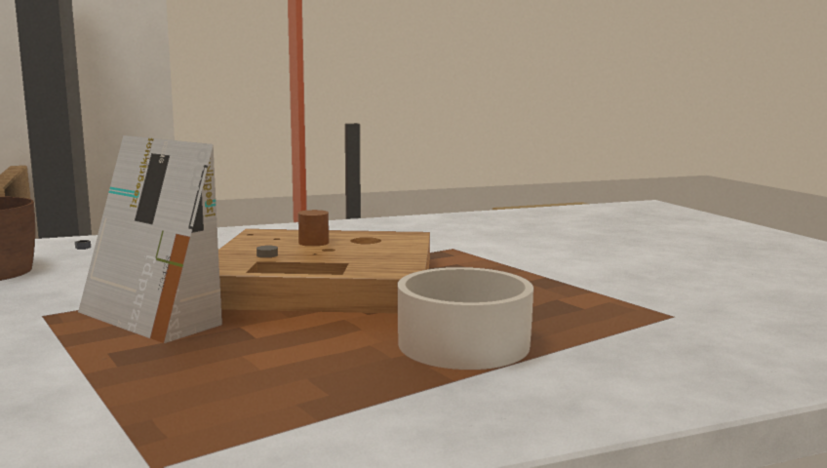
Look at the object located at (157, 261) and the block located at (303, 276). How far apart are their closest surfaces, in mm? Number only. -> 7
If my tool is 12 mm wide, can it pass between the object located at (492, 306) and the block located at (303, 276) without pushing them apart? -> yep
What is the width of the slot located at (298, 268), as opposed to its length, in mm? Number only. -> 33
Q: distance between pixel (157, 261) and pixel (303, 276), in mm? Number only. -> 101
